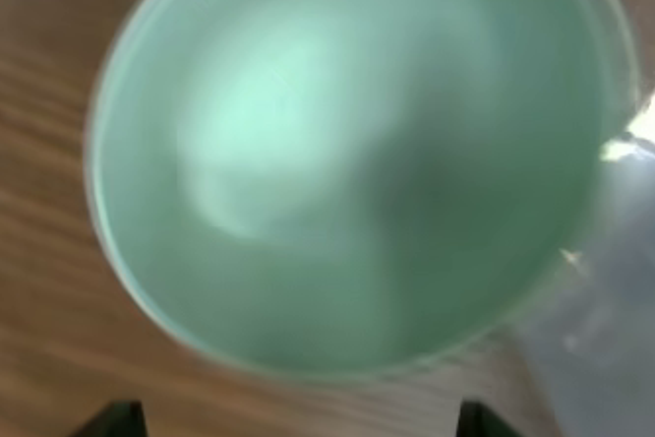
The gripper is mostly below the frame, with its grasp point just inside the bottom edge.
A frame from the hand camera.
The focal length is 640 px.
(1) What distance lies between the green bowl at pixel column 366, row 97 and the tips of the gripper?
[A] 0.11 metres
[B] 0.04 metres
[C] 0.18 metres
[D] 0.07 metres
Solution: A
